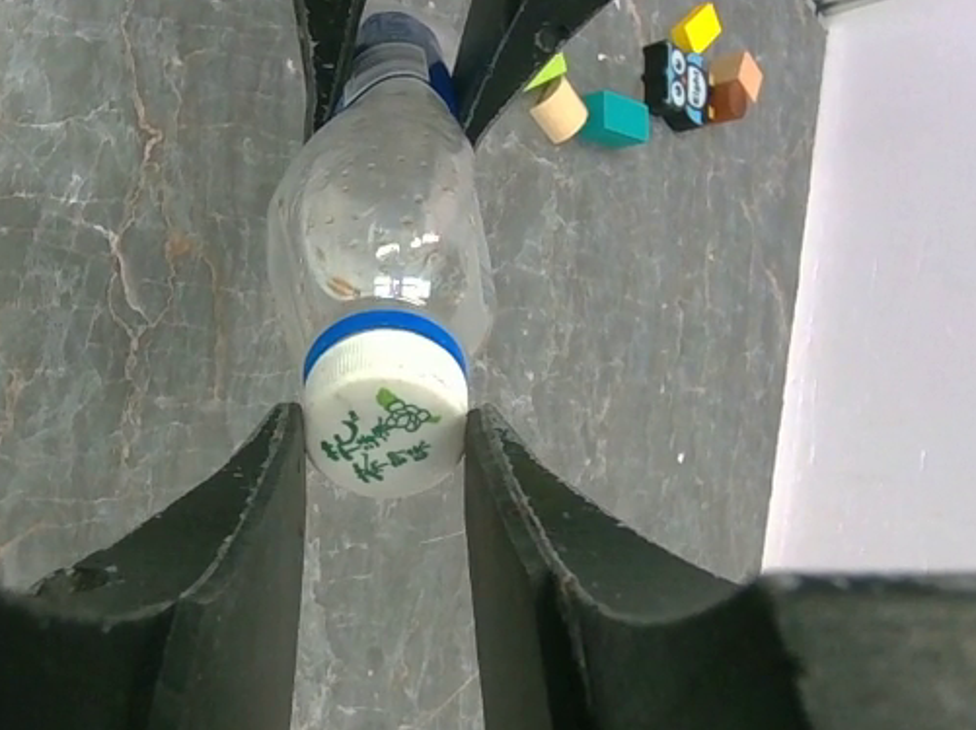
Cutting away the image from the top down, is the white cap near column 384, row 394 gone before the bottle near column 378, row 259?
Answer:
no
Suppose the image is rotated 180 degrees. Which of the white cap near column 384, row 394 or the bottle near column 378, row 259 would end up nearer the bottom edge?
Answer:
the bottle
